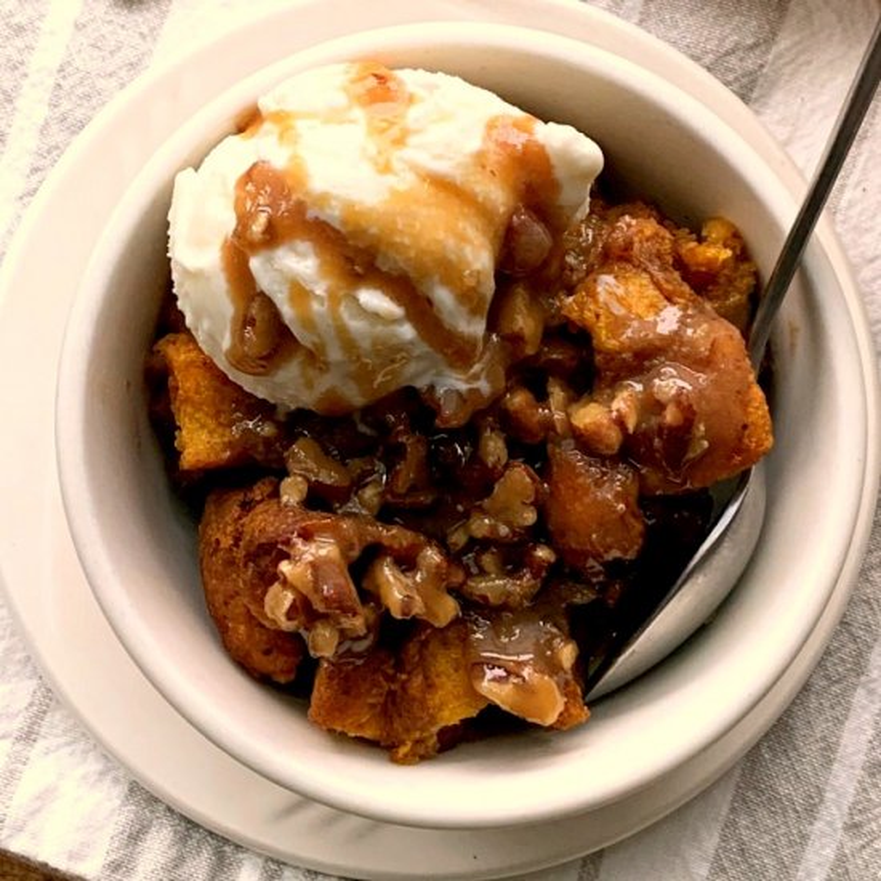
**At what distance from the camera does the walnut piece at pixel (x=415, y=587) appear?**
Approximately 12.7in.

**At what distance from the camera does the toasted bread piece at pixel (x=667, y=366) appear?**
Approximately 12.7in.

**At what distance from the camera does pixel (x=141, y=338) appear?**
Approximately 13.5in.

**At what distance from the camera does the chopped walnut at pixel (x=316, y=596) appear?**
Approximately 12.4in.

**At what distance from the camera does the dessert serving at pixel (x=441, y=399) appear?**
Approximately 12.7in.

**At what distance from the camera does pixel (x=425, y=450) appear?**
Approximately 13.0in.

